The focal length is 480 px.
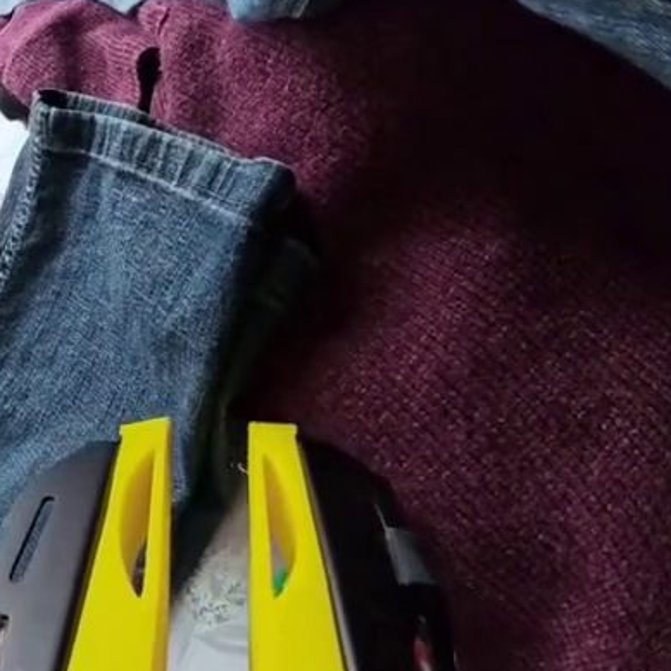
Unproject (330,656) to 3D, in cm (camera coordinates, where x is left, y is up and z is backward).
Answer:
(-0.2, -4.7, -6.2)

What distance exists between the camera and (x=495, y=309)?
5.68 inches

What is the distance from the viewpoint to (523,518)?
0.426 feet

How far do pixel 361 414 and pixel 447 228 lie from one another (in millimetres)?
65

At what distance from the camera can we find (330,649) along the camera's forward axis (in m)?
0.063

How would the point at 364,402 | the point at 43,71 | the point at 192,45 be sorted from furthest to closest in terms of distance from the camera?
1. the point at 43,71
2. the point at 192,45
3. the point at 364,402

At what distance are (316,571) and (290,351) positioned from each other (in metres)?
0.113

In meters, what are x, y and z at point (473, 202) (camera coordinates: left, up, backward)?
(-0.043, 0.041, -0.151)

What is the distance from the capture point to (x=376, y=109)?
15.3 centimetres

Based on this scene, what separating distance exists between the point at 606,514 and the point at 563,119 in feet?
0.351

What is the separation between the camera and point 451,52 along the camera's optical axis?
0.446 feet

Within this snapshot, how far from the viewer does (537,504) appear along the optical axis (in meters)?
0.129

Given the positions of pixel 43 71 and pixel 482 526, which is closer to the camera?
pixel 482 526

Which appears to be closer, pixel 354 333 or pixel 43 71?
pixel 354 333

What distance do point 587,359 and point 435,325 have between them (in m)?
0.046

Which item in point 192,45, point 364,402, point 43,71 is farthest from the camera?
point 43,71

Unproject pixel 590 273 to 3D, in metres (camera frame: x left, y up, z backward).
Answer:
(-0.074, 0.020, -0.135)

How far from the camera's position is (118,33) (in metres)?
0.291

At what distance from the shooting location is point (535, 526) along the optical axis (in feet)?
0.420

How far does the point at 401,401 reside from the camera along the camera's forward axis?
0.152 metres

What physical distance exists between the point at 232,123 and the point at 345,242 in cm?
7.9

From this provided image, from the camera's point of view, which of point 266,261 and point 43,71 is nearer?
point 266,261

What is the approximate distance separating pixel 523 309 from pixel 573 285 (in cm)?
1.6
